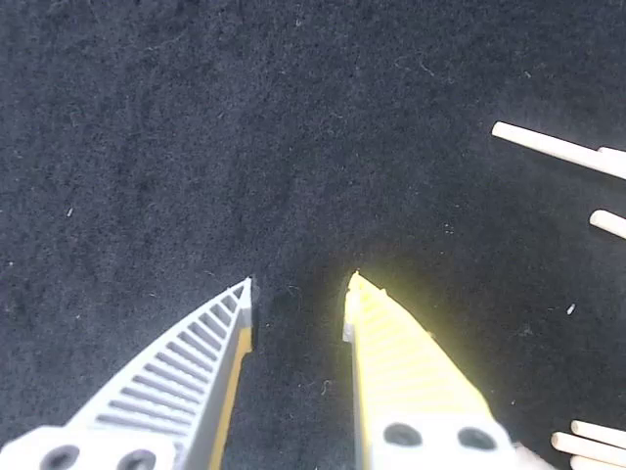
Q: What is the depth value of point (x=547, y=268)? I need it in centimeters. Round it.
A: 15 cm from the camera.
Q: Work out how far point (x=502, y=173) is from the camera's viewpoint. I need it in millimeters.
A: The depth is 153 mm.
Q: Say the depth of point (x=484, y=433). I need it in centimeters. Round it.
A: That's 8 cm.
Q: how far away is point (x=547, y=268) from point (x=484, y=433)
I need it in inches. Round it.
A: 4 in or so.
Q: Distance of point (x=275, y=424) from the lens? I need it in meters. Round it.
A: 0.15 m.
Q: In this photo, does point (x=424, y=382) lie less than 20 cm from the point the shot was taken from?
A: Yes.
